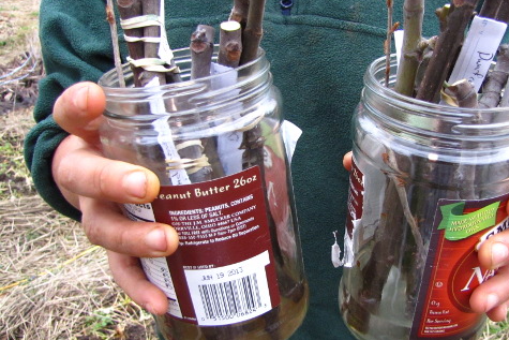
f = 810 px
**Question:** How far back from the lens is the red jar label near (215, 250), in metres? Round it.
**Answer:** 0.43

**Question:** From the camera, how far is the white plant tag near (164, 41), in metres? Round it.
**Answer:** 0.41

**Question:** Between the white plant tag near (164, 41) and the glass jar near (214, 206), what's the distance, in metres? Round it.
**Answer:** 0.09

